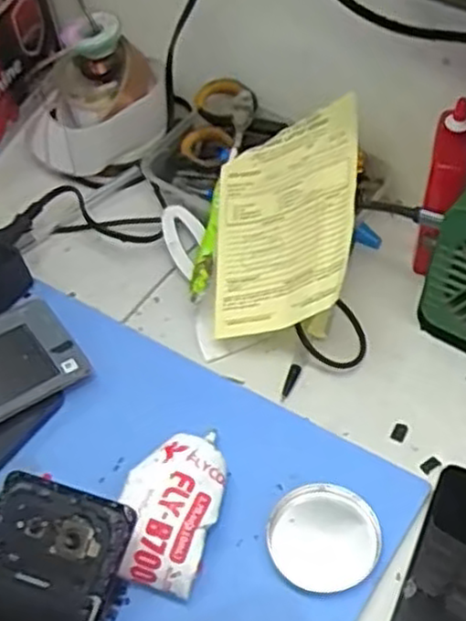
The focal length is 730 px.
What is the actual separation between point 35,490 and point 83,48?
0.346m

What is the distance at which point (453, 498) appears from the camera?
41.8 cm

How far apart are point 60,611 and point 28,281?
0.254 meters

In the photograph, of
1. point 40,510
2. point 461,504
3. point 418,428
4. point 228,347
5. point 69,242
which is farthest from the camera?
point 69,242

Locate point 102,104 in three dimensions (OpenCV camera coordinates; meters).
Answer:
(-0.097, -0.151, 0.587)

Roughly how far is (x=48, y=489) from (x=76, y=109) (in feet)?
1.075

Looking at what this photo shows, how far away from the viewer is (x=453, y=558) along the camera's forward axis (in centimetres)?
39.5

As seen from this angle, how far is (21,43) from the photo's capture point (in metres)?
0.636

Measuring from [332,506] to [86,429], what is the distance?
16.3cm

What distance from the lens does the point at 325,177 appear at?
49.2 cm

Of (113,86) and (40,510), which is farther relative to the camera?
(113,86)

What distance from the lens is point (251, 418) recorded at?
46.3cm

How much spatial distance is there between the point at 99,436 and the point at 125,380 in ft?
0.146

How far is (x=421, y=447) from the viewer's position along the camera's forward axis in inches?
17.63

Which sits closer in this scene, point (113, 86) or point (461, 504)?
point (461, 504)

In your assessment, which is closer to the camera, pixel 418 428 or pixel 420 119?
pixel 418 428

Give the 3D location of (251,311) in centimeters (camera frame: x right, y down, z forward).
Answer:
(1.3, 0.3, 48.3)

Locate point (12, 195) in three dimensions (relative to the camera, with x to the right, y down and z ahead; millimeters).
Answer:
(-173, -87, 607)

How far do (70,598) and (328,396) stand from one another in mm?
212

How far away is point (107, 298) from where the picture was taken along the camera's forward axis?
53.7 cm

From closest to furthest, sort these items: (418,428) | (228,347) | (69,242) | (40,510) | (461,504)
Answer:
(40,510) < (461,504) < (418,428) < (228,347) < (69,242)

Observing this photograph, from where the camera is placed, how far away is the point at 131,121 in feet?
1.935

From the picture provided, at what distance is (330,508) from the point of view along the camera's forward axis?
1.351 ft
